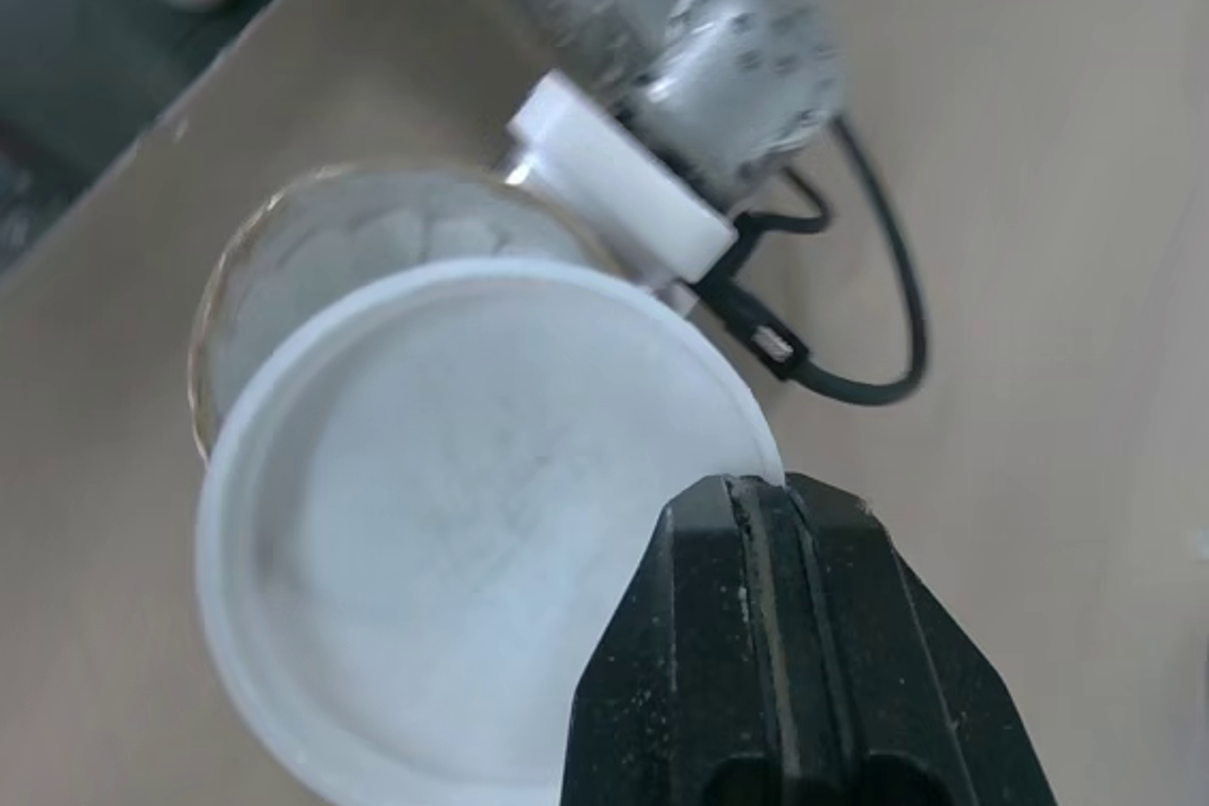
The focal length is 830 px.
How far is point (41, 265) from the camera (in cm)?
21.9
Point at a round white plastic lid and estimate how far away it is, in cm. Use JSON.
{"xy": [448, 470], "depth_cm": 10.4}
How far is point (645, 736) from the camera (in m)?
0.060
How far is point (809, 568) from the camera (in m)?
0.071
